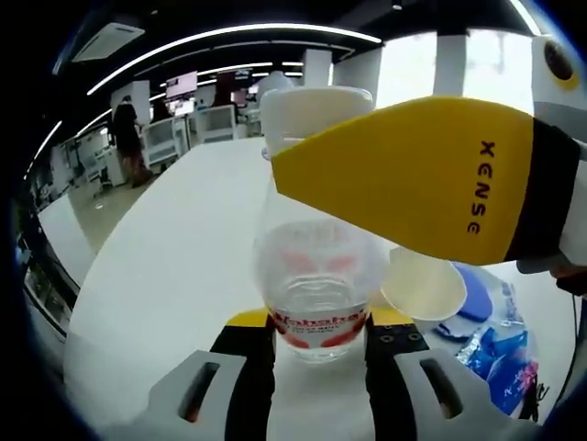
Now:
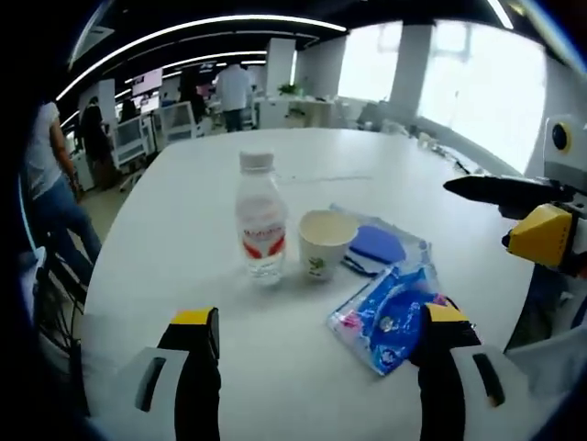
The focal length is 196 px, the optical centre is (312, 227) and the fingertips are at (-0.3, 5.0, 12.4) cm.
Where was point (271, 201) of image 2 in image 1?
[346, 237]
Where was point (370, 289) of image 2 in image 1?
[463, 359]
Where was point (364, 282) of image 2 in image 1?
[454, 350]
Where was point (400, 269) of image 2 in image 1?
[495, 332]
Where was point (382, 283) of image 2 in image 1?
[475, 351]
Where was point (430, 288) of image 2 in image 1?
[526, 354]
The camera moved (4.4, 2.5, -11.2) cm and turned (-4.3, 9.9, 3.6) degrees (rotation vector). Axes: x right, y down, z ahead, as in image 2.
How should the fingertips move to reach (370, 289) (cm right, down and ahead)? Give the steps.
Same point in image 1: (463, 359)
Lens distortion: too large to triangulate
Depth ≈ 25.1 cm
Right of the camera ≈ 7.9 cm
Down from the camera ≈ 8.6 cm
Offset = (right, down, depth) − fingertips = (7.9, 8.6, 25.1) − (-0.3, 5.0, 12.4) = (8.2, 3.6, 12.7) cm
Would closing now pinch that exact spot? no
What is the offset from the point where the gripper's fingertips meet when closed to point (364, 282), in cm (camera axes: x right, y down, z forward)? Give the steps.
Same point in image 1: (454, 350)
Lens distortion: too large to triangulate
Depth ≈ 27.5 cm
Right of the camera ≈ 7.7 cm
Down from the camera ≈ 8.2 cm
Offset = (right, down, depth) − fingertips = (7.7, 8.2, 27.5) − (-0.3, 5.0, 12.4) = (8.0, 3.2, 15.1) cm
Would closing now pinch that exact spot? no
